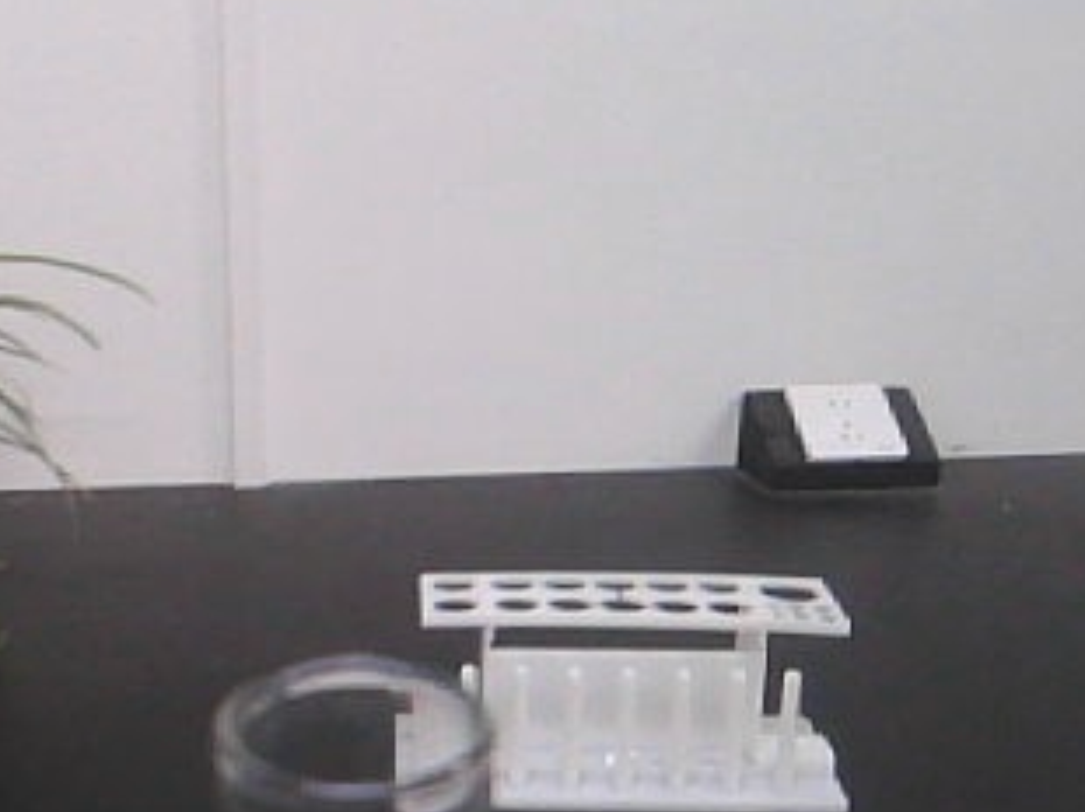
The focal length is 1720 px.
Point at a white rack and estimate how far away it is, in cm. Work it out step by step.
Location: (631, 726)
Endpoints: (631, 809), (635, 574)
Span in the image = √((635 - 631)² + (809 - 574)²) = 235 px
Actual span ≈ 12.6 cm
Depth = focal length · actual span / span in the image = 1720 · 12.6 / 235 = 92.2 cm
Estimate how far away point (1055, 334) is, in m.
1.52
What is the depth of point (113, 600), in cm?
118.4
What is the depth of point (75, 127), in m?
1.36
